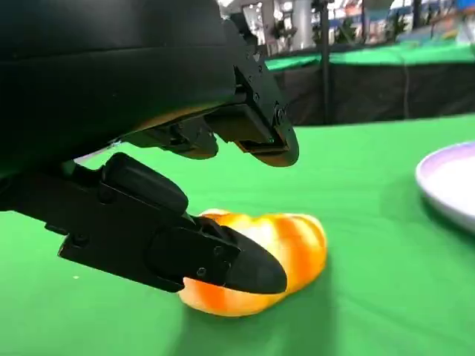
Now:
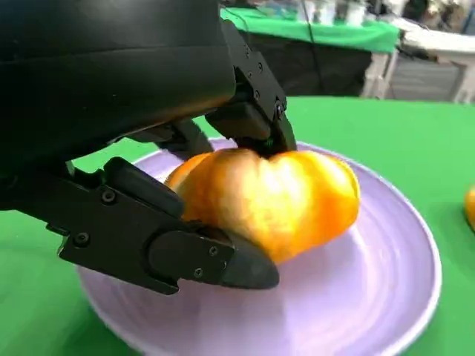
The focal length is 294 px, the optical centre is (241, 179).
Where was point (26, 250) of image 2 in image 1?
[365, 222]
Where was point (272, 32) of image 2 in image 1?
[430, 59]
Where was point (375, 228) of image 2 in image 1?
out of view
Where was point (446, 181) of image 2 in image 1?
out of view
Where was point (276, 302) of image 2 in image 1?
out of view
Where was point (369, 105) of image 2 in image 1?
out of view
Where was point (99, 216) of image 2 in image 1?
on the gripper
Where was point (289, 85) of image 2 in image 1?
[453, 107]
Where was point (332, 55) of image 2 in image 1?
out of view
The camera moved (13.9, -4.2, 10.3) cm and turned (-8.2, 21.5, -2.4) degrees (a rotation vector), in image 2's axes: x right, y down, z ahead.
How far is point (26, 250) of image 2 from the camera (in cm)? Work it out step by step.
Match in image 1: (365, 222)
Lens distortion: small
Corrected for the turn = (365, 222) rotated by (8.2, -21.5, 2.4) degrees = (246, 180)
Shift in x = 246 - 26 = 220 px
Pixels from centre = 246 - 241 = 5 px
Depth = (focal length * move right - pixels from centre * move ahead) / shift = (294 * 13.9 - 5 * 10.3) / 220 = (4086.6 - 51.5) / 220 = 4035.1 / 220 = 18.3 cm
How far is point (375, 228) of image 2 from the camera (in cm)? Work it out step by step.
Match in image 1: out of view, so can't triangulate
Depth by eye: about 19.3 cm
